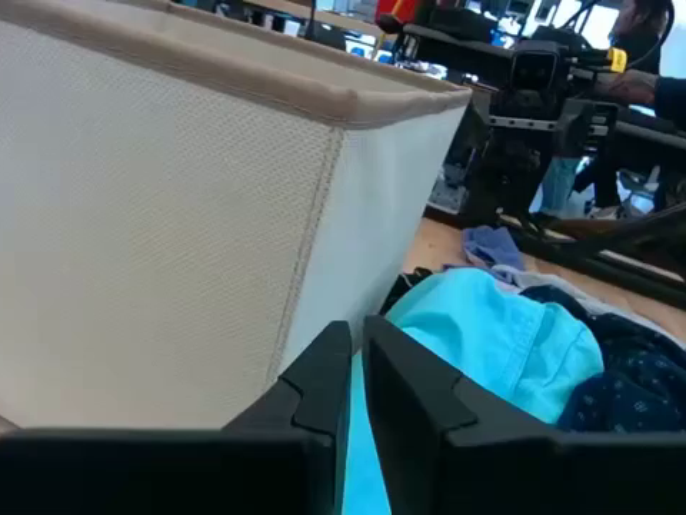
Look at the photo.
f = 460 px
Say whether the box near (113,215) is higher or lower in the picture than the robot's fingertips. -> In the picture, the box near (113,215) appears higher than the robot's fingertips.
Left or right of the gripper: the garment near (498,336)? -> Right, judging by the image.
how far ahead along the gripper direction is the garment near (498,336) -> Roughly 13.6 cm.
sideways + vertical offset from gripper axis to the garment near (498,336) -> Move the gripper 9.3 cm right and 7.4 cm down.
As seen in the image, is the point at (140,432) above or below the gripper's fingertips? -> The point at (140,432) appears below the gripper's fingertips in the image.
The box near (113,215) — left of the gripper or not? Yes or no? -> yes
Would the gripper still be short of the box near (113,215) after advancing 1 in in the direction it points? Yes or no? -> yes
